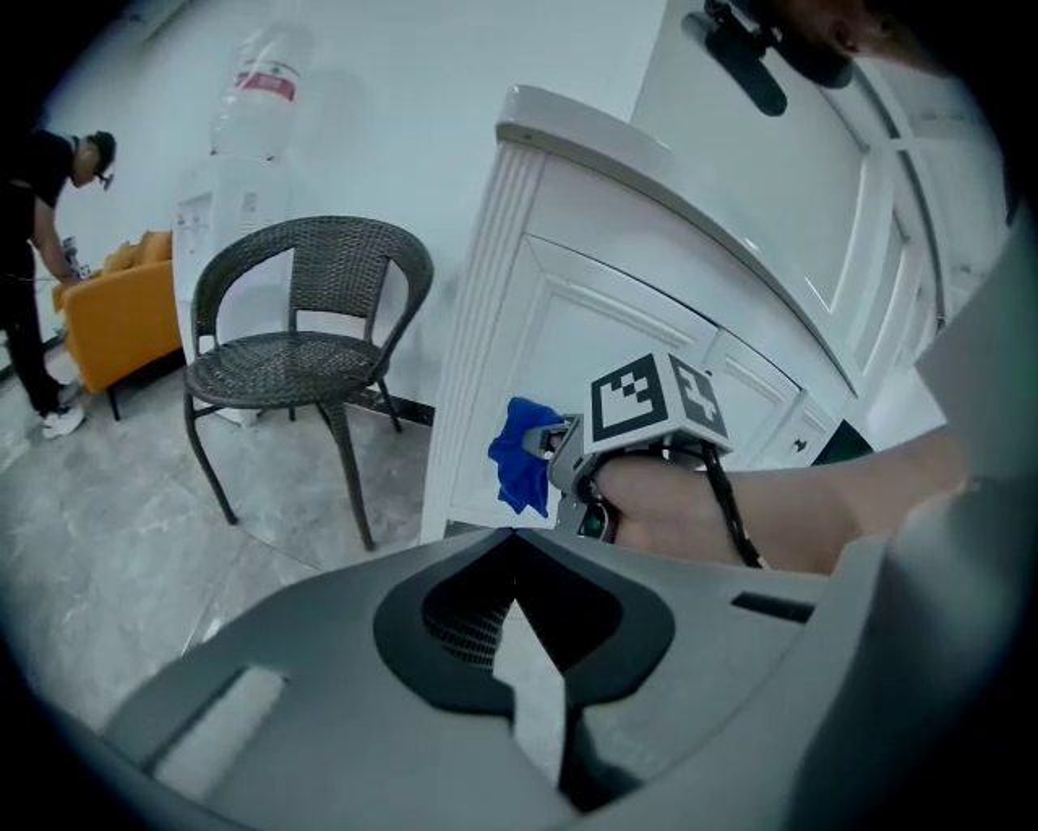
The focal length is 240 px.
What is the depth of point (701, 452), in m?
0.131
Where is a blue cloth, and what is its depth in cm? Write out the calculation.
Position in the image: (521, 471)
Opposite edges: (514, 508), (530, 402)
Apparent size = sqrt((530 - 514)**2 + (508 - 402)**2) = 107 px
Real size ~ 13.3 cm
Depth = focal length * real size / apparent size = 240 * 13.3 / 107 = 29.8 cm
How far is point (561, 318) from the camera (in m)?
0.282
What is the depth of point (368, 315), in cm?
57.4
